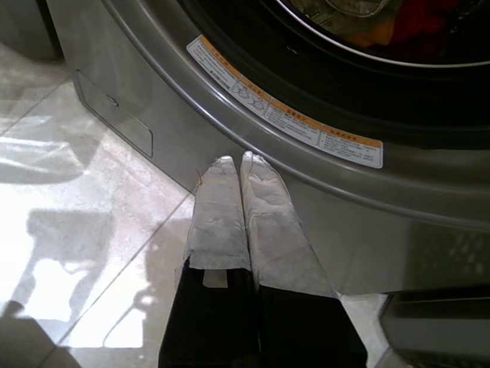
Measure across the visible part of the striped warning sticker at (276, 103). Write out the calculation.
Physical size ≈ 24.4 cm
Edge pixels: (188, 51), (382, 166)
Size in pixels = √((382 - 188)² + (166 - 51)²) = 226 px
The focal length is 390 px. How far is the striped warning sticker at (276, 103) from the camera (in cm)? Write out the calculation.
Distance from the camera = focal length · physical size / size in pixels = 390 · 24.4 / 226 = 42.1 cm
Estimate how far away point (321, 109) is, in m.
0.386
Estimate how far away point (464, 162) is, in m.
0.324
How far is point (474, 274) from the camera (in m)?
0.421
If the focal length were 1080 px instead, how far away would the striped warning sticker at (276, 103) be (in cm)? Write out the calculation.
Distance from the camera = focal length · physical size / size in pixels = 1080 · 24.4 / 226 = 116.6 cm
